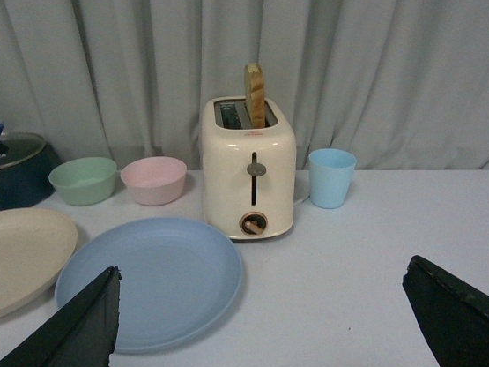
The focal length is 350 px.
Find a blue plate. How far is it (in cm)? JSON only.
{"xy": [181, 267], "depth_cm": 47.2}
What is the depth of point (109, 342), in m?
0.091
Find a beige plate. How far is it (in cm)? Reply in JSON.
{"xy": [1, 258], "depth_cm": 49.6}
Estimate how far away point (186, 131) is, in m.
0.651
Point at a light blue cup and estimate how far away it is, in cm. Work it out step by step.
Location: (329, 175)
Edges: (332, 148), (332, 207)
Apparent span = 207 - 148 = 59 px
Physical span ≈ 10.3 cm
Distance from the camera = focal length · physical span / apparent span = 350 · 10.3 / 59 = 61.1 cm
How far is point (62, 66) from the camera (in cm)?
58.8
